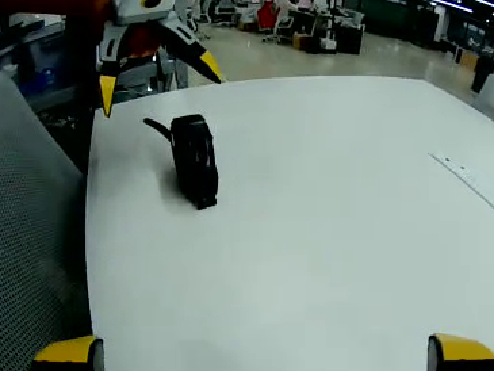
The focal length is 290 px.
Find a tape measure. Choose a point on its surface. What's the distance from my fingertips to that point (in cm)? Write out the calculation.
Where the fingertips would meet: at (274, 337), depth ≈ 12.5 cm
Tape measure: at (196, 159), depth ≈ 31.0 cm
Ahead = object depth − fingertip depth = 31.0 − 12.5 = 18.5 cm
Right of the fingertips ≈ -8.1 cm
Down from the fingertips ≈ -11.5 cm
Distance = √(ahead² + right² + down²) = √(18.5² + (-8.1)² + (-11.5)²) = 23.2 cm
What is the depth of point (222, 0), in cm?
495.1
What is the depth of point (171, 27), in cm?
30.1
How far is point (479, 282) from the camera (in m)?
0.267
